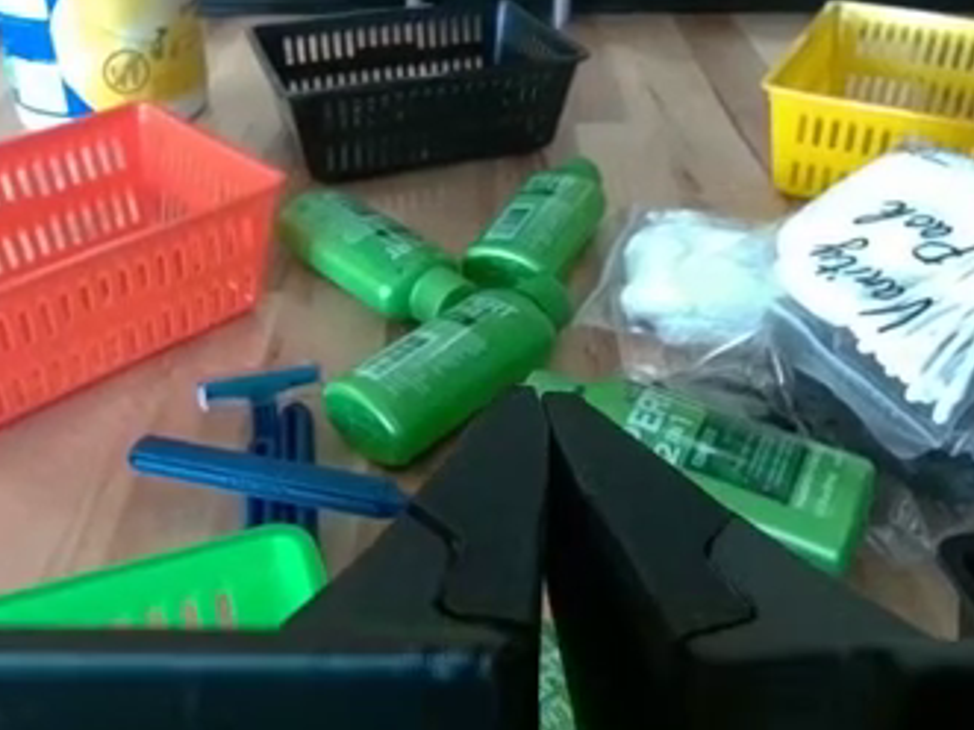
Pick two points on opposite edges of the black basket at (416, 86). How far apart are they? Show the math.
Real size ≈ 14.2 cm
Edges: (288, 104), (571, 71)
Size in pixels = sqrt((571 - 288)^2 + (104 - 71)^2) = 285 px
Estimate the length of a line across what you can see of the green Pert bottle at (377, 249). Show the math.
Real size ≈ 3.6 cm
Edges: (349, 293), (395, 222)
Size in pixels = sqrt((395 - 349)^2 + (293 - 222)^2) = 85 px
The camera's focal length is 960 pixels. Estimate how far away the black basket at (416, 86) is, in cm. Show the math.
Distance = focal length * real size / size in pixels = 960 * 14.2 / 285 = 47.8 cm
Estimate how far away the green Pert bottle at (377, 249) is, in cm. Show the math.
Distance = focal length * real size / size in pixels = 960 * 3.6 / 85 = 40.7 cm
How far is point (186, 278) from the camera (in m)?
0.35
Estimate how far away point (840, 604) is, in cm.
6.2
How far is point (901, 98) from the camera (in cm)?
53.5
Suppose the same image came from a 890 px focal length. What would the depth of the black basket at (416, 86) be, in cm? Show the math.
Distance = focal length * real size / size in pixels = 890 * 14.2 / 285 = 44.3 cm
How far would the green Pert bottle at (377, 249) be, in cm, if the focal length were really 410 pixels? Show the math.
Distance = focal length * real size / size in pixels = 410 * 3.6 / 85 = 17.4 cm
